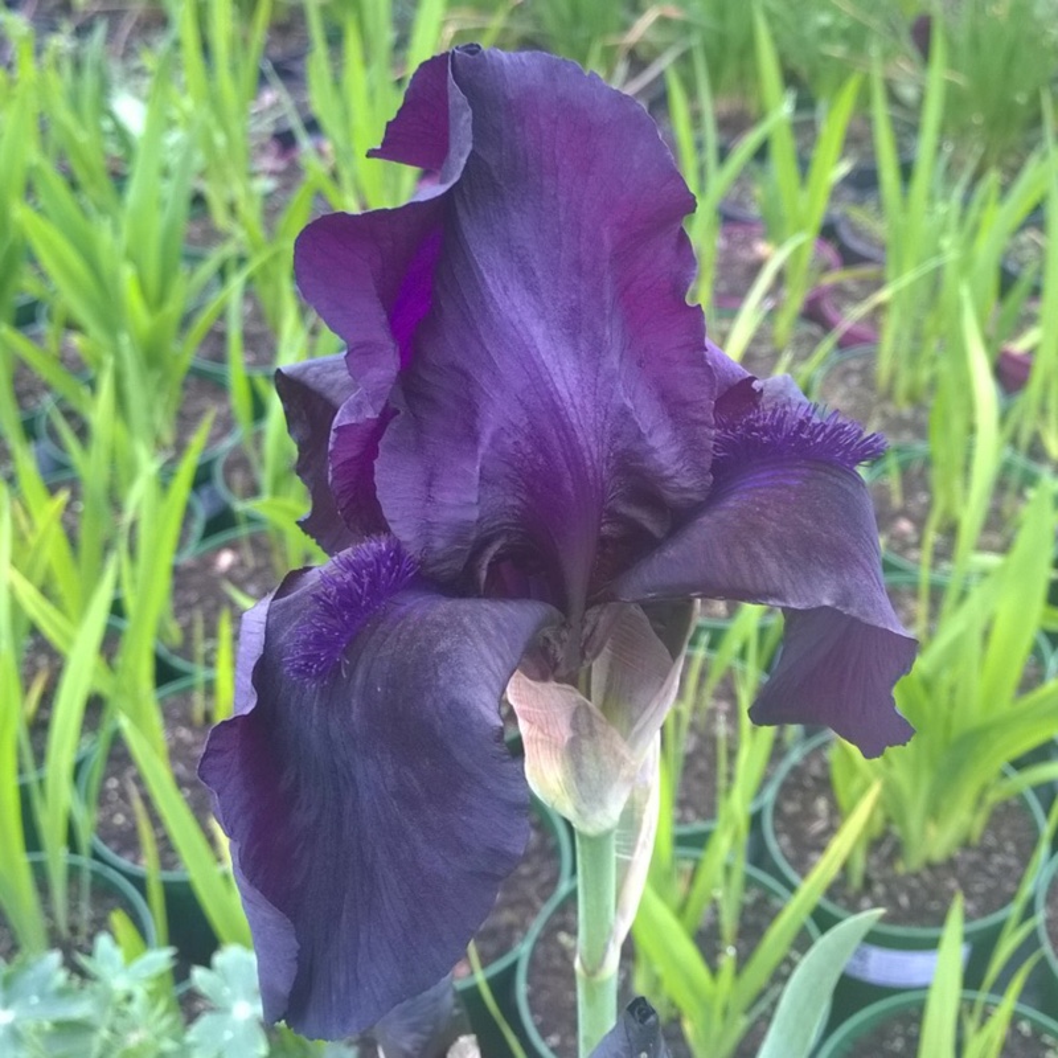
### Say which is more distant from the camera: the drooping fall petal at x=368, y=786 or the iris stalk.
the iris stalk

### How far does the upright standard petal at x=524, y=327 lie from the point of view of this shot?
around 28.8 cm

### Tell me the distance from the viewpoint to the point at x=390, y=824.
around 27.0 cm

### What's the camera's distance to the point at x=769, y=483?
around 30.1 cm

